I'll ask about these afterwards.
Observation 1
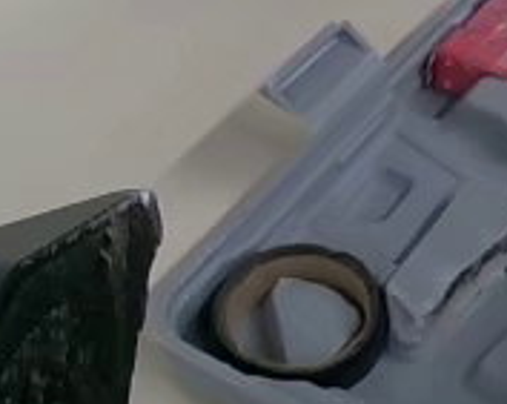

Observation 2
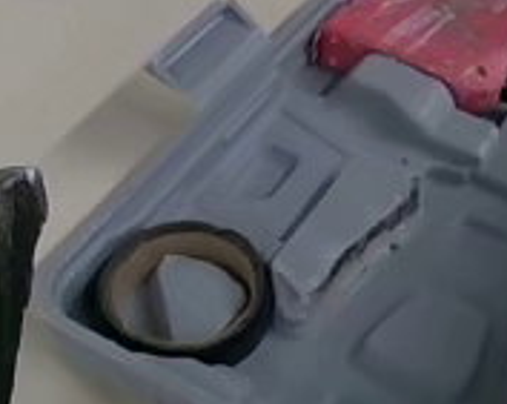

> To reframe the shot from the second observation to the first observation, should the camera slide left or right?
left
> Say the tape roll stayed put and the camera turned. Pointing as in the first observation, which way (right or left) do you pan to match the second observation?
right
